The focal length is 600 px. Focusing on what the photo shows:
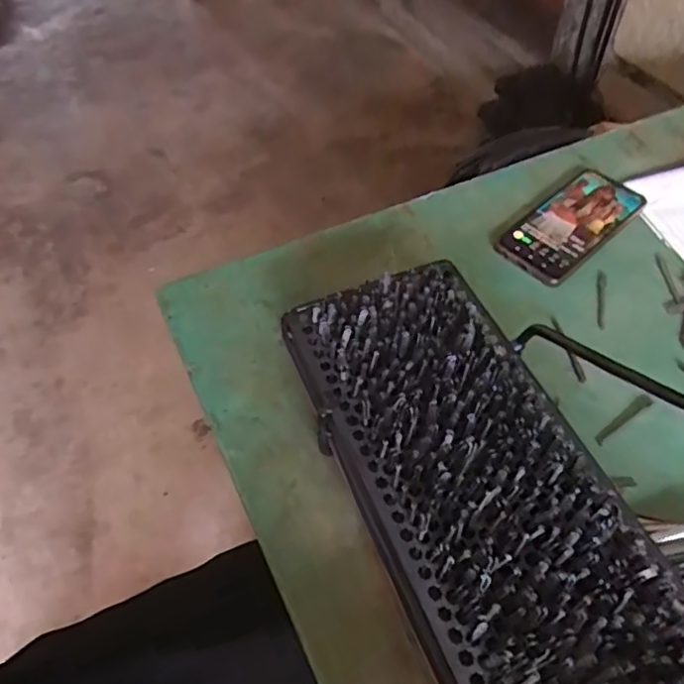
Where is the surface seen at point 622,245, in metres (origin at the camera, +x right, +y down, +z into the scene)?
(0.276, -0.095, 0.589)

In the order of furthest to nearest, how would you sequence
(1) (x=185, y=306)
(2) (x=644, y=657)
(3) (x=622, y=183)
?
(3) (x=622, y=183)
(1) (x=185, y=306)
(2) (x=644, y=657)

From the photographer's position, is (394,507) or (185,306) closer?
(394,507)

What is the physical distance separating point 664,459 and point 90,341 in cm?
115.9

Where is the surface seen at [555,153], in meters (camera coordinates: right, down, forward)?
(0.241, -0.213, 0.676)

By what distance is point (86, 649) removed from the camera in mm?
419

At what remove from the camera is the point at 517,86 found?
1418mm

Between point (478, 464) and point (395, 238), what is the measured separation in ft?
0.949

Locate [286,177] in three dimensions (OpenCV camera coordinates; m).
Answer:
(-0.144, -0.429, 1.565)

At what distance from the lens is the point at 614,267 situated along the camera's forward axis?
57.4cm

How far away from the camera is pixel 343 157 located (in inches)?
63.46

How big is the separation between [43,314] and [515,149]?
1096 millimetres

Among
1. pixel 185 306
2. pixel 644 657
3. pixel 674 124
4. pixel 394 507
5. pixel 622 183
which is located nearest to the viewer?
pixel 644 657

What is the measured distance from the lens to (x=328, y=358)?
1.396 feet

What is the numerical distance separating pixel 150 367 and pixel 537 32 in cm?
132.3

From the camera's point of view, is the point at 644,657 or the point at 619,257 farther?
the point at 619,257

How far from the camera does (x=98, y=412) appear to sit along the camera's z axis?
1.181 metres

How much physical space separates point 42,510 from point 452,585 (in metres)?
0.957

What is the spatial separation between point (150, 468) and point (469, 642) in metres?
0.900

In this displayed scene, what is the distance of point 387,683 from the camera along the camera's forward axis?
367mm

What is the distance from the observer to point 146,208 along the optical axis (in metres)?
1.474

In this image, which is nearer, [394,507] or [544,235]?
[394,507]

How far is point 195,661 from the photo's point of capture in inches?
15.68
